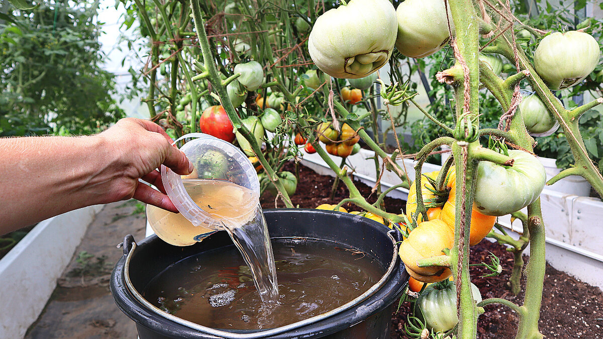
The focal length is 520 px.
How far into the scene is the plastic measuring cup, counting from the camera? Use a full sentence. The depth of the plastic measuring cup is 680 mm.
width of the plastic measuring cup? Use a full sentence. The plastic measuring cup has a width of 130 mm.
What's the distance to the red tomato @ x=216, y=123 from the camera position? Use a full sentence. The distance from the camera to the red tomato @ x=216, y=123 is 980 mm.
